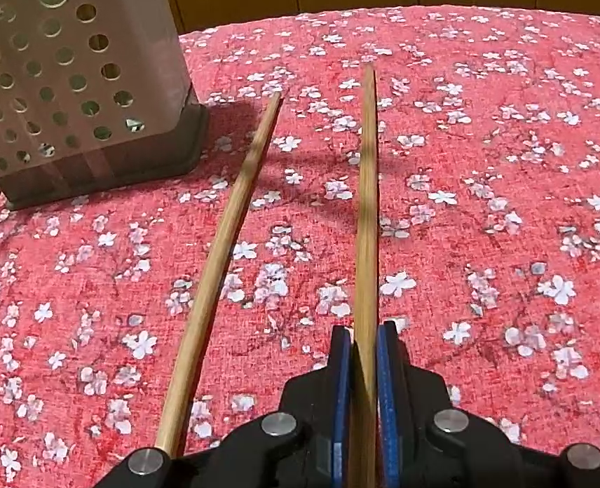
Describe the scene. A gripper with black and blue jaws is closed around a wooden chopstick over a pink-red floral tablecloth. A second chopstick lies to its left. A light-coloured holder with round holes and a darker base stands at the upper left.
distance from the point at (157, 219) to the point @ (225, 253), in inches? About 1.7 inches
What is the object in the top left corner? A perforated utensil holder
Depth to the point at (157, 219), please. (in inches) About 7.2 inches
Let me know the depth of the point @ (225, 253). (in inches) About 6.3 inches
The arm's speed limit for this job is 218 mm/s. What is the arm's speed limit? The arm's speed limit is 218 mm/s.
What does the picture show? A gripper holds one of two wooden chopsticks above a floral cloth, near a perforated holder.
